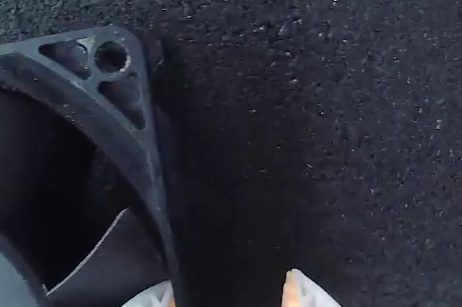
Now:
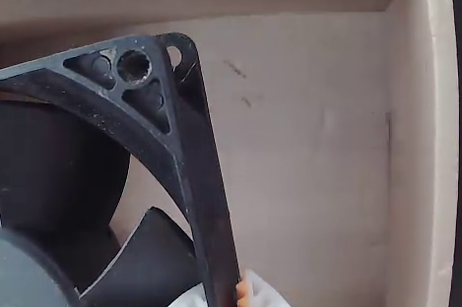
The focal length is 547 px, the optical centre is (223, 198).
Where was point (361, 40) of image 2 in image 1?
out of view
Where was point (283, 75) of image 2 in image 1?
out of view
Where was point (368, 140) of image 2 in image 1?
out of view
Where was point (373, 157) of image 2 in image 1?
out of view
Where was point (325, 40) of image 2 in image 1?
out of view
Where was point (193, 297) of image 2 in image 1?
moved
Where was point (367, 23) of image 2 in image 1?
out of view
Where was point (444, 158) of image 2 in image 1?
out of view
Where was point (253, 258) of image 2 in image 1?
out of view
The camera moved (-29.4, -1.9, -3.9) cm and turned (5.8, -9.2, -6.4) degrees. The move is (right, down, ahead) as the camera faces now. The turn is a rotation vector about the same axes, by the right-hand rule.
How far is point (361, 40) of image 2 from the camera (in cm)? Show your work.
In image 1: out of view, so can't triangulate
Estimated depth ≈ 19.0 cm
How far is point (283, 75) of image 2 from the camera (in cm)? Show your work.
In image 1: out of view, so can't triangulate
Estimated depth ≈ 19.9 cm
